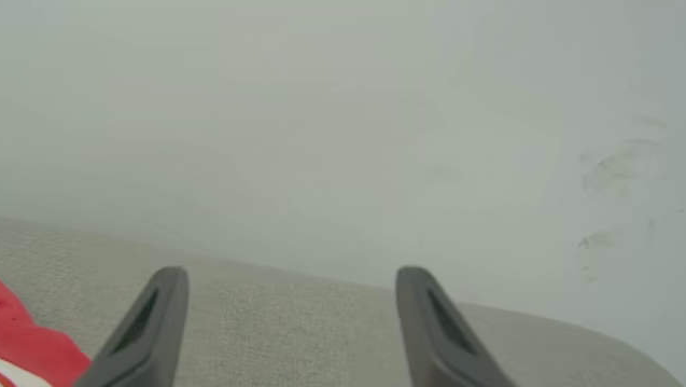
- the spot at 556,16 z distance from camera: 22.8 in
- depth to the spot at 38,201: 24.2 in
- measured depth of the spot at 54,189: 24.0 in
